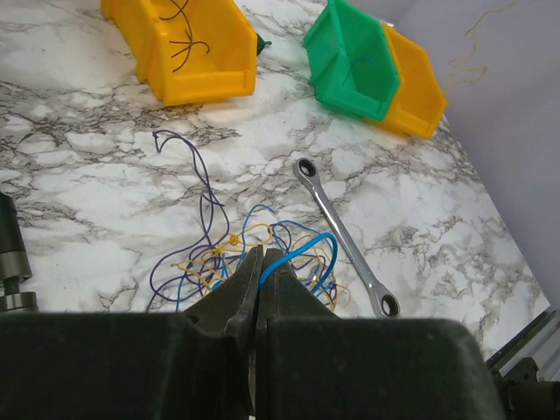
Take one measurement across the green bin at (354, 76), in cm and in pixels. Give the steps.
Actual size: about 17.5 cm
Edges: (306, 36), (396, 89)
Size in the image = sqrt((396 - 306)^2 + (89 - 36)^2) = 104 px
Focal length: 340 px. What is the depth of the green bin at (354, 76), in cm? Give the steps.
Distance = focal length * actual size / size in the image = 340 * 17.5 / 104 = 57.2 cm
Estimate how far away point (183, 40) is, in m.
0.428
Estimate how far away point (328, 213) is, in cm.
43.3
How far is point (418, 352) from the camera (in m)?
0.031
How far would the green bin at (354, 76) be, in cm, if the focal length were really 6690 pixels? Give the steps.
Distance = focal length * actual size / size in the image = 6690 * 17.5 / 104 = 1125.7 cm
